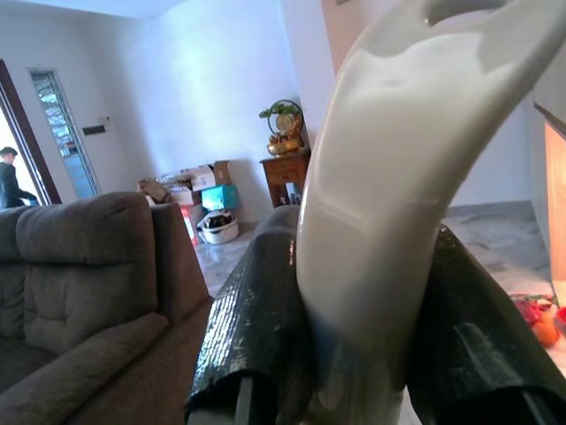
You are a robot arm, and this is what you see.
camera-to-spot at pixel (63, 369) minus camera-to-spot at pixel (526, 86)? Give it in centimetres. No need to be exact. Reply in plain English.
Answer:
88 cm farther.
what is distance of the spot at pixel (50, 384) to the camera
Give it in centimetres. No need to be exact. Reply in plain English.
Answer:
Around 91 cm.
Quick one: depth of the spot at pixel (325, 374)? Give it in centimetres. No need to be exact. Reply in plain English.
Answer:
Around 6 cm.
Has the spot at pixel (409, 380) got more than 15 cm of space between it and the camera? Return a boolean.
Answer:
False
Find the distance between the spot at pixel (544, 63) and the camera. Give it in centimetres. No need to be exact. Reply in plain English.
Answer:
6 cm, roughly.
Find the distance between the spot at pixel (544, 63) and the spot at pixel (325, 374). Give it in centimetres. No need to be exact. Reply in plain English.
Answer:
Looks like 7 cm.
